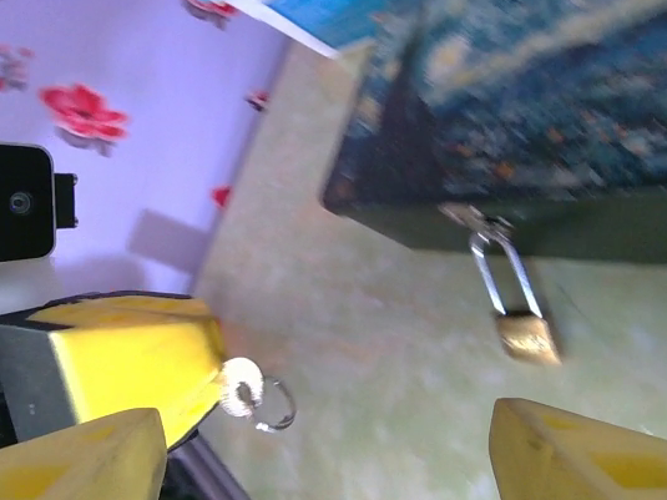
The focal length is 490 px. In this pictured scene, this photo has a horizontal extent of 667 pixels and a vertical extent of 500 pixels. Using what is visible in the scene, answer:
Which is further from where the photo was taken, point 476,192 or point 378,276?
point 378,276

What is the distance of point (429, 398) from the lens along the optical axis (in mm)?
309

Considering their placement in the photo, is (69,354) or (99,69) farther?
(99,69)

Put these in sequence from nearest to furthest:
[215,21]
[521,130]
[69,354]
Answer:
1. [69,354]
2. [521,130]
3. [215,21]

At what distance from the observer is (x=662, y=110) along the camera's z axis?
16.6 centimetres

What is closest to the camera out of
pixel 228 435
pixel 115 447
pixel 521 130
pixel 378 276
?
pixel 115 447

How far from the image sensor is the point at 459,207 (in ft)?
0.761

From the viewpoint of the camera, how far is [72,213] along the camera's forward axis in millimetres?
189

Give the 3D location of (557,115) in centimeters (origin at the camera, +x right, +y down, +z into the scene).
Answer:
(9.2, -5.6, 20.0)

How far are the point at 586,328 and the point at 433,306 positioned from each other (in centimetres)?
10.4

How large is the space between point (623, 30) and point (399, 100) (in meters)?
0.130

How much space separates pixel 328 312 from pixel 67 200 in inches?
10.57

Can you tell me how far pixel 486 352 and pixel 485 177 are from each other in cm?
11.7

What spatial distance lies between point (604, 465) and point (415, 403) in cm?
25.4

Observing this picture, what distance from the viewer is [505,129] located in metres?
0.221

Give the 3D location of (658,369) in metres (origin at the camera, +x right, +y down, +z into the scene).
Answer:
(0.143, 0.053, 0.218)

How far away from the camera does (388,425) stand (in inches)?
12.89

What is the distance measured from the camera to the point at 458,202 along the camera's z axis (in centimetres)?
23.0

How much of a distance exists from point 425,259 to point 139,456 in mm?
291

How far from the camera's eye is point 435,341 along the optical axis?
1.053 ft

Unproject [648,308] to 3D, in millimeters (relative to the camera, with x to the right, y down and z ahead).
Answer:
(146, 27, 229)

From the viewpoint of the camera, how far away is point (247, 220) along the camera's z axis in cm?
63.9

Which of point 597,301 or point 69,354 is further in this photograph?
point 597,301
